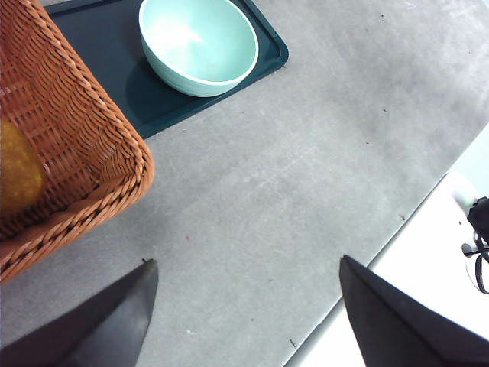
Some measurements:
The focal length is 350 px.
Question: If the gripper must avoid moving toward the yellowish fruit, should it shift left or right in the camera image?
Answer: Right

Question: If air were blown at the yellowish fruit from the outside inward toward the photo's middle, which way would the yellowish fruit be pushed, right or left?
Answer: Right

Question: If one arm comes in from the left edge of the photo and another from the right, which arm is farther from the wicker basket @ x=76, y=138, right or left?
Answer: Right

